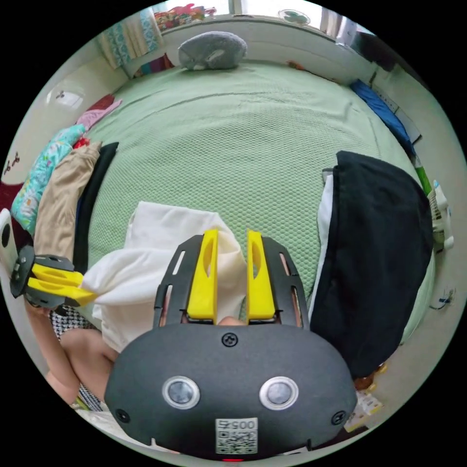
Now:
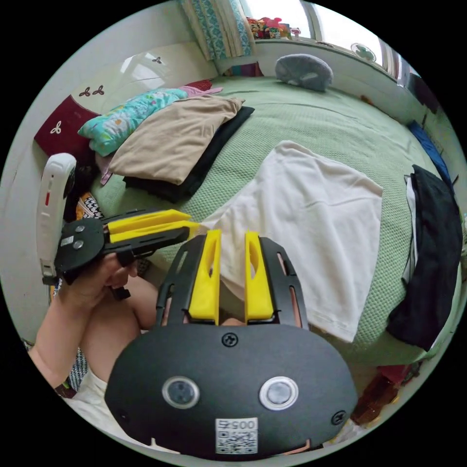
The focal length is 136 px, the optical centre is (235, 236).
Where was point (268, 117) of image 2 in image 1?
[131, 148]
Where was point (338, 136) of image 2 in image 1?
[208, 144]
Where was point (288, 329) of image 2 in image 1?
on the gripper
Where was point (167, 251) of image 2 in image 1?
[94, 322]
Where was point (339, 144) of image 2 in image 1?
[203, 159]
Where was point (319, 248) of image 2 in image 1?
hidden
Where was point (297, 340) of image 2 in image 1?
on the gripper
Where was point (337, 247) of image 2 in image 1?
hidden
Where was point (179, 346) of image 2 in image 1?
on the gripper
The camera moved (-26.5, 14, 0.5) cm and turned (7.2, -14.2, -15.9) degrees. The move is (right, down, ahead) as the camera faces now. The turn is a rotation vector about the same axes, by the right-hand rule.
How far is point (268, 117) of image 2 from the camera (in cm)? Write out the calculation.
Same point in image 1: (131, 148)
Lens distortion: too large to triangulate
Depth ≈ 36.4 cm
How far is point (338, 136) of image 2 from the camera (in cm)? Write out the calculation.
Same point in image 1: (208, 144)
Lens distortion: too large to triangulate
Depth ≈ 28.5 cm
